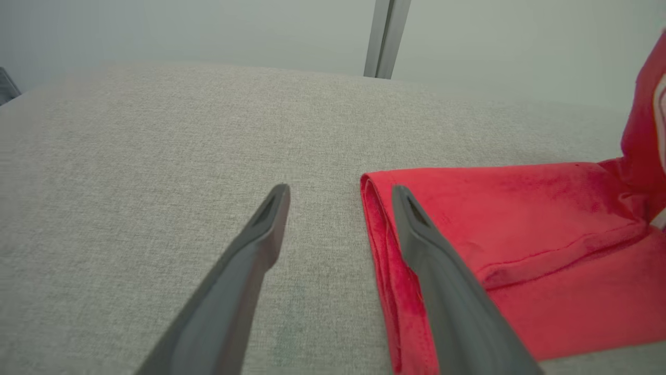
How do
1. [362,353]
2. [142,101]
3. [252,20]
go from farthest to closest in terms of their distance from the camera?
[252,20] → [142,101] → [362,353]

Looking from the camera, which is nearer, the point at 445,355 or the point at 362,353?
the point at 445,355

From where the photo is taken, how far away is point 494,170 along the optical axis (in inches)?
7.97

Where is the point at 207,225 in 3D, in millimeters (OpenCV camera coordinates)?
(-84, 31, 165)

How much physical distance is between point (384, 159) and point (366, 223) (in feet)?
0.24

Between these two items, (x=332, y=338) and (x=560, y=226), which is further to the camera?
(x=560, y=226)

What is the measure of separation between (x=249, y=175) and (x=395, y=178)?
113 millimetres

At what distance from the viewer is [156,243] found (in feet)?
0.50

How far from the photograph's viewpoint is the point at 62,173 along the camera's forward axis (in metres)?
0.18

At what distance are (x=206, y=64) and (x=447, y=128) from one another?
335 mm

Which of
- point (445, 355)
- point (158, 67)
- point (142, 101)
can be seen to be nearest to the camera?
point (445, 355)

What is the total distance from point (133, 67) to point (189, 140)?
0.723ft

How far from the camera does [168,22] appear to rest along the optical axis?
56.3 cm

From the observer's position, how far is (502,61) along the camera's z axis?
2.161 ft

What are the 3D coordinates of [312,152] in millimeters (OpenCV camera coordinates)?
(-19, -22, 225)

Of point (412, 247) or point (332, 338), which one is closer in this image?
point (412, 247)

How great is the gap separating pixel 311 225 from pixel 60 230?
16.2cm

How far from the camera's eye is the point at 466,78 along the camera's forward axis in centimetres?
69.0

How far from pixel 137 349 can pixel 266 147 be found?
159 mm

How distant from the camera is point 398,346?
0.12 m

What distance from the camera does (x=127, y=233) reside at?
6.09 inches

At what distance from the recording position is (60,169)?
7.29 inches

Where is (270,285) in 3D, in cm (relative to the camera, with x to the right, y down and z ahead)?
(-3.7, 6.2, 14.4)
